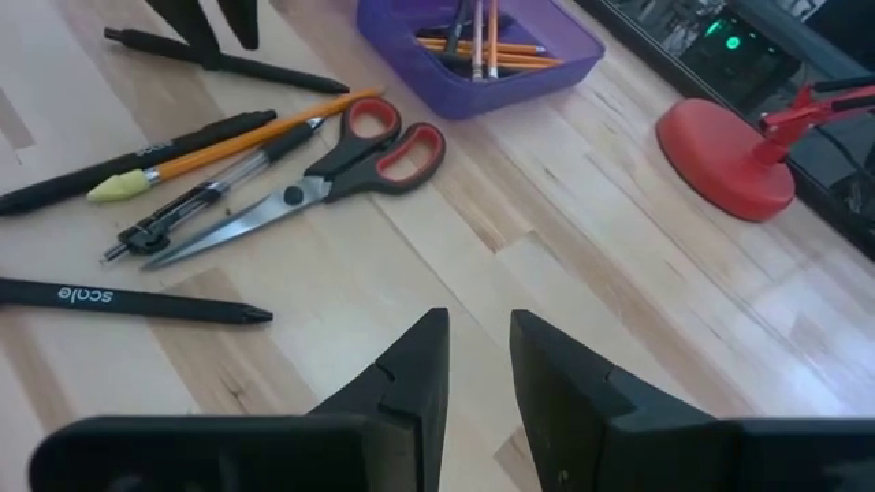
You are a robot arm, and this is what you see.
If the aim is to nudge the scissors located at (347,172) so it ends up nearer the black pen located at (22,293), should the gripper contact the scissors located at (347,172) on its left or right side from the camera's perspective?
right
If a banner gradually covered the image from the top down, which of the scissors located at (347,172) or the black pen located at (22,293) would be hidden first?
the scissors
Gripper's leading side when heading for the scissors located at (347,172), camera view: left or right?
left
A hand reaching in from which edge of the photo is less likely to knock the black pen located at (22,293), left or right?
right
Which of the black pen located at (22,293) or the scissors located at (347,172) would a ball rolled straight from the camera at constant speed take longer to hit, if aimed at each in turn?
the scissors
